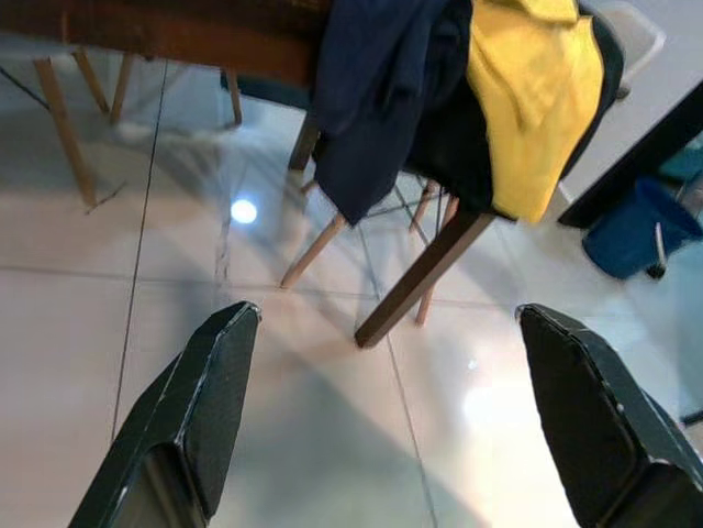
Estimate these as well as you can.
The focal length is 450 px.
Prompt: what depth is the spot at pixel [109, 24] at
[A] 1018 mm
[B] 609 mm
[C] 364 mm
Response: C

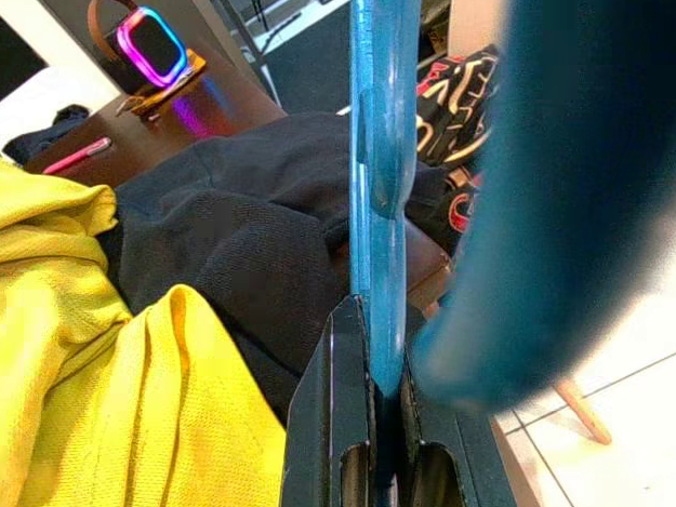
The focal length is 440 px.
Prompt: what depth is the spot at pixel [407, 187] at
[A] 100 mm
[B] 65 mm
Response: B

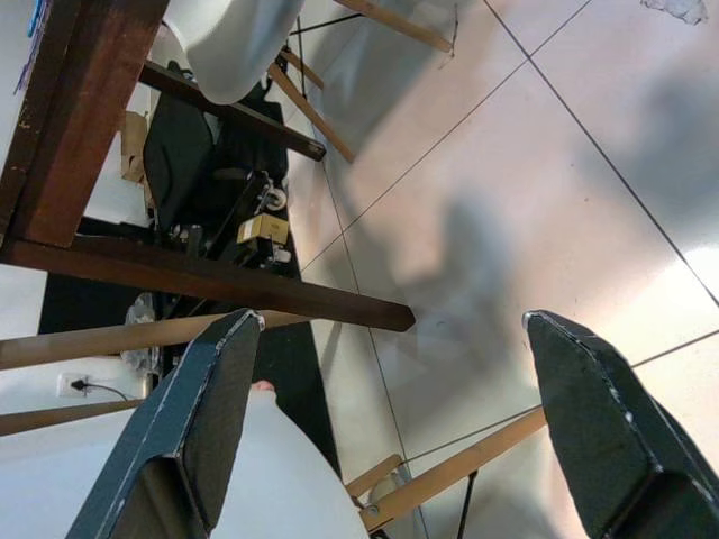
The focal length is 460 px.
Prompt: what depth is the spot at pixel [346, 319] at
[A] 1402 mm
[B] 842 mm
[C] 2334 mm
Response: B

